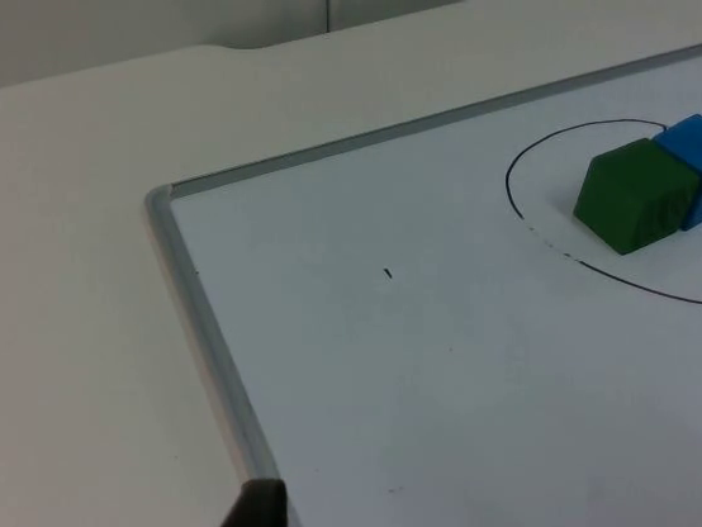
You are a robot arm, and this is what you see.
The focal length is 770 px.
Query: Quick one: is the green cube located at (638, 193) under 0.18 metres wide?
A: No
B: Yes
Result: B
